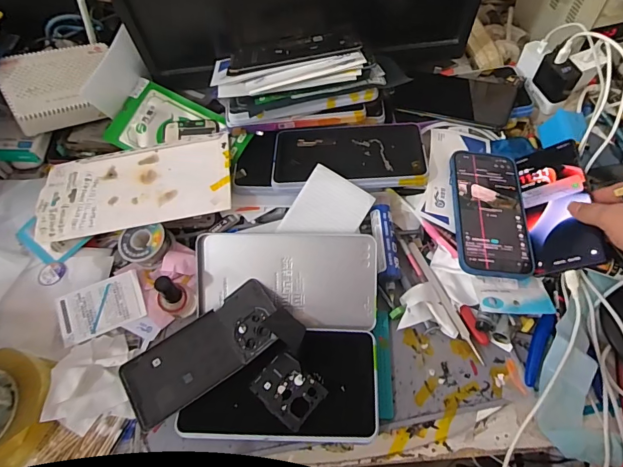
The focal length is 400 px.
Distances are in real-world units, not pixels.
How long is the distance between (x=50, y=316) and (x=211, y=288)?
180 millimetres

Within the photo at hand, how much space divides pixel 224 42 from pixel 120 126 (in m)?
0.18

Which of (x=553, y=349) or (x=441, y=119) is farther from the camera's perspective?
(x=441, y=119)

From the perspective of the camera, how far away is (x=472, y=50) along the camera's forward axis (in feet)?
1.95

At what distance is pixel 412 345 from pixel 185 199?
307 mm

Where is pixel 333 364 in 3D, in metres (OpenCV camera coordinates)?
(0.023, 0.132, 0.399)

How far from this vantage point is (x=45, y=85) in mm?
520

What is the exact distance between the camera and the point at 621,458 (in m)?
0.36

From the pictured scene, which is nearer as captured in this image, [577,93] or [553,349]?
[553,349]

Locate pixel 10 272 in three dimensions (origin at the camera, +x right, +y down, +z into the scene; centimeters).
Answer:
(-34.0, 4.4, 47.1)

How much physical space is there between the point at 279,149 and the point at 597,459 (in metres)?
0.47

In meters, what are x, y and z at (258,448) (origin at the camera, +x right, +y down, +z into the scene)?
(-0.049, 0.203, 0.378)

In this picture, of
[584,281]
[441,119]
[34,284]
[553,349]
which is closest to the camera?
[553,349]

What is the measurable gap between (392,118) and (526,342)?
0.33m

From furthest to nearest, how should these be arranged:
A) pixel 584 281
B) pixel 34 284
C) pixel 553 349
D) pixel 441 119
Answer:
pixel 441 119, pixel 34 284, pixel 584 281, pixel 553 349

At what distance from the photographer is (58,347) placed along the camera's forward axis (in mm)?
440

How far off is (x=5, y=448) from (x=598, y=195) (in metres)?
0.62

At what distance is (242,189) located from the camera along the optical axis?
50.1 cm

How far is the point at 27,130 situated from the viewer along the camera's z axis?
50.8 cm

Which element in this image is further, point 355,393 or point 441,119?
point 441,119

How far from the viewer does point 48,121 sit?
1.666ft

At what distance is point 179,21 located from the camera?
1.680 ft

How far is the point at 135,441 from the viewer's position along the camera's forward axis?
393mm
